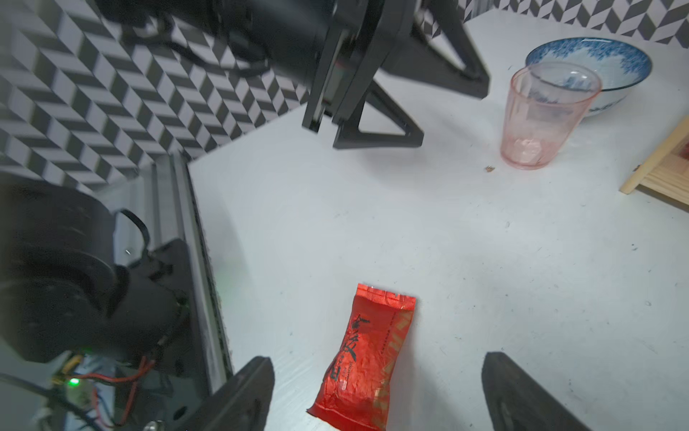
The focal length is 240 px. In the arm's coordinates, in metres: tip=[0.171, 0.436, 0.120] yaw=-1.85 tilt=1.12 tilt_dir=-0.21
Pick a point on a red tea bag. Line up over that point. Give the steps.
Red tea bag: pixel (366, 358)
Spot straight below the gripper: (378, 386)
Error right in the picture ≈ -0.008 m
Error up in the picture ≈ 0.016 m
Picture right, in the arm's axes = (cos(yaw), sin(yaw)) = (cos(-1.85), sin(-1.85)) = (-0.276, -0.961)
Picture up, in the arm's axes = (-sin(yaw), cos(yaw)) = (0.961, -0.276)
Move = error right × picture right + error up × picture up = -0.008 × (-0.276, -0.961) + 0.016 × (0.961, -0.276) = (0.018, 0.003) m
Target = tip + move = (0.171, 0.436) + (0.018, 0.003) = (0.189, 0.439) m
Length of the move = √(0.018² + 0.003²) = 0.018 m
Already lined up (within 0.02 m)? 0.018 < 0.02, so yes
